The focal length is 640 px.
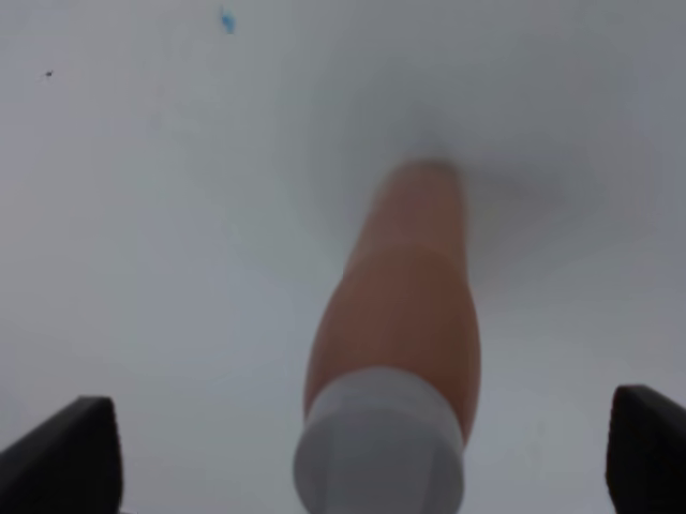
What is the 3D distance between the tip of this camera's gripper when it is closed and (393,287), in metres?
0.027

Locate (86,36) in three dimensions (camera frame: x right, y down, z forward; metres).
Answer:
(-0.075, -0.066, 0.192)

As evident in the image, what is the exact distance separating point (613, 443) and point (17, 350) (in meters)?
0.200

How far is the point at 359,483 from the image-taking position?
9.4 centimetres

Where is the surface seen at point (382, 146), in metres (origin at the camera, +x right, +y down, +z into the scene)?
(0.012, -0.034, 0.189)

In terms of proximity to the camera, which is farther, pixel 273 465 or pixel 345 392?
pixel 273 465

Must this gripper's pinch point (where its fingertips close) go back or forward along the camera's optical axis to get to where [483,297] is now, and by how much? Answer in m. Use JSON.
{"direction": "forward", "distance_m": 0.081}

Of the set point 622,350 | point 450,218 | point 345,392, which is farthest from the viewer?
point 622,350

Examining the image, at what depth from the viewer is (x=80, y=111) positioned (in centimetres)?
19.9

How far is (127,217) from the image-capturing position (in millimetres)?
209

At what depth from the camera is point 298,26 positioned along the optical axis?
0.602 ft

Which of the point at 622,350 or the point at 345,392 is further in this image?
the point at 622,350

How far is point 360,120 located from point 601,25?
69mm

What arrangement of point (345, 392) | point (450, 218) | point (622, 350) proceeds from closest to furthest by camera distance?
point (345, 392)
point (450, 218)
point (622, 350)

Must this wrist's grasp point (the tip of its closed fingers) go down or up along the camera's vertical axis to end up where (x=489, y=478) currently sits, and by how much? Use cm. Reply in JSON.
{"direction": "down", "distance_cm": 4.5}

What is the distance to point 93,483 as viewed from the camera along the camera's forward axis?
10.9 cm

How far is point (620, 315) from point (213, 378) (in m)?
0.135

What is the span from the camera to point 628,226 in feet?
0.621

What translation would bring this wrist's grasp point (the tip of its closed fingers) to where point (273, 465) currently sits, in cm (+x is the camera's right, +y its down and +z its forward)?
(-3.0, 4.4, 11.6)

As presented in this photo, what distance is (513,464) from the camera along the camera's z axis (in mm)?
223

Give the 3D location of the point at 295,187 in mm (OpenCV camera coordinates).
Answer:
(-14, -23, 198)

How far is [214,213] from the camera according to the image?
0.204m

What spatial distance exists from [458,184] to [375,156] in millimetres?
26

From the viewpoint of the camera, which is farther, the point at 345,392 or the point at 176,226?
the point at 176,226

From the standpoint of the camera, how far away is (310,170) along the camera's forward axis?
195mm

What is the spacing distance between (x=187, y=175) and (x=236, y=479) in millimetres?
114

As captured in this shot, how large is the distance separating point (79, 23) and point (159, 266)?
0.251 feet
